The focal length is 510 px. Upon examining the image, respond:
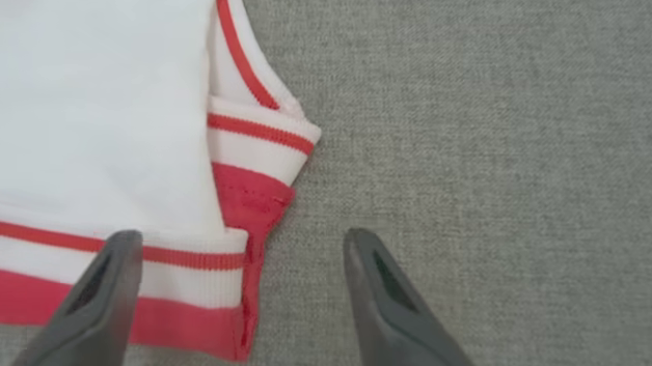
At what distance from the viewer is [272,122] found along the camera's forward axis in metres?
0.122

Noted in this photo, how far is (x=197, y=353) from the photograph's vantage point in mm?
108

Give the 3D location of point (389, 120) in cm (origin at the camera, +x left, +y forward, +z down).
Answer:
(-1.6, 13.6, -1.6)

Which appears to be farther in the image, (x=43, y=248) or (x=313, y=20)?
(x=313, y=20)

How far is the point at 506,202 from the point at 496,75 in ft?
0.125

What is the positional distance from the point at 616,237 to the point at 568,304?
20mm

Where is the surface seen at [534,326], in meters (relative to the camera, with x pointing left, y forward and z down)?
(-0.044, 0.114, 0.031)

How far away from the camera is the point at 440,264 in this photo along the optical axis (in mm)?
119

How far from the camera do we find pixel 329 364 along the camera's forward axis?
10.8 centimetres

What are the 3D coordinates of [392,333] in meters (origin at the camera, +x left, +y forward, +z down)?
(-0.010, 0.082, 0.024)

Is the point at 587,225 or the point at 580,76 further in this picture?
the point at 580,76

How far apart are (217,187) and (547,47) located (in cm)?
10.0

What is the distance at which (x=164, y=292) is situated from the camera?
0.104 meters

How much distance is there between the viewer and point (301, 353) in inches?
4.28

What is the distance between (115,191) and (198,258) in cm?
2.5

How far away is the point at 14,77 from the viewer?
0.126 m

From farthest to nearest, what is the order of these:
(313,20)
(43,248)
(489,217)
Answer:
(313,20) → (489,217) → (43,248)

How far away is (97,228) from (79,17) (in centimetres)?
6.9

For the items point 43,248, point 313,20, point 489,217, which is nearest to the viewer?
point 43,248

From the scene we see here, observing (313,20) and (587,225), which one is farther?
(313,20)

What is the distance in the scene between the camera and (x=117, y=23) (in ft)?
0.448

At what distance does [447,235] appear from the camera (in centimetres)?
12.2
